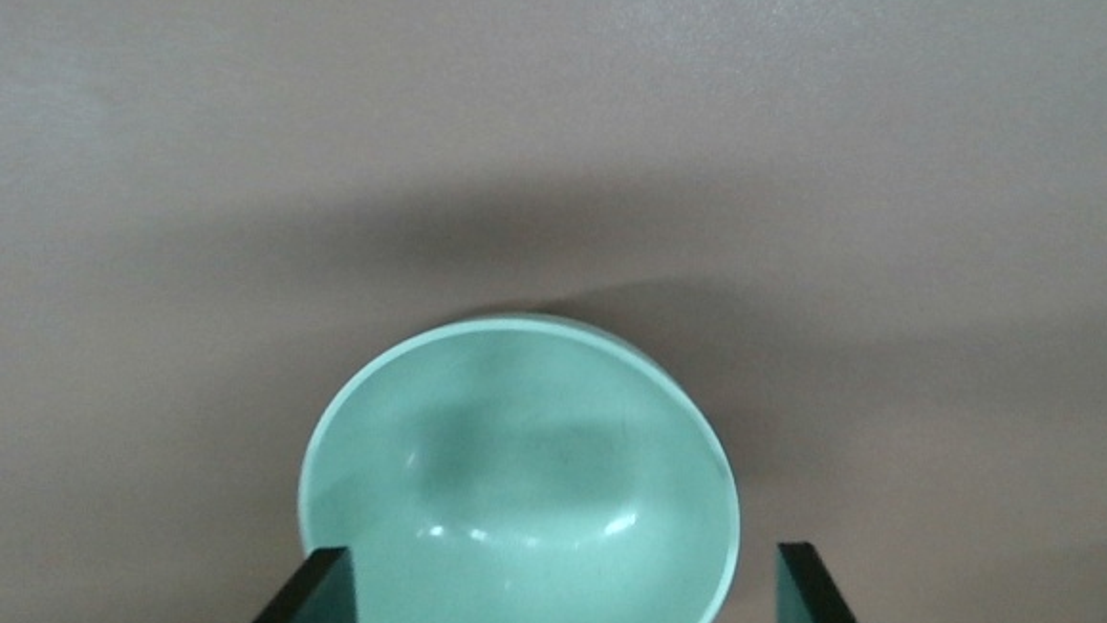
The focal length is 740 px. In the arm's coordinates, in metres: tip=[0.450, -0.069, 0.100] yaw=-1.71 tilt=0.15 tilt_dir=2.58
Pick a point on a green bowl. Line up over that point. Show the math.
Green bowl: at (524, 486)
Going straight down, the gripper lands at: (600, 385)
Offset right in the picture ≈ -0.030 m
Offset up in the picture ≈ -0.041 m
Picture right, in the arm's axes = (cos(yaw), sin(yaw)) = (cos(-1.71), sin(-1.71)) = (-0.139, -0.990)
Picture up, in the arm's axes = (-sin(yaw), cos(yaw)) = (0.990, -0.139)
Move = offset right × picture right + offset up × picture up = -0.030 × (-0.139, -0.990) + (-0.041) × (0.990, -0.139) = (-0.036, 0.035) m
Target = tip + move = (0.450, -0.069) + (-0.036, 0.035) = (0.414, -0.034) m
Distance to move = √((-0.036)² + 0.035²) = 0.050 m
Lined up already (within 0.02 m)? 0.050 ≥ 0.02, so no
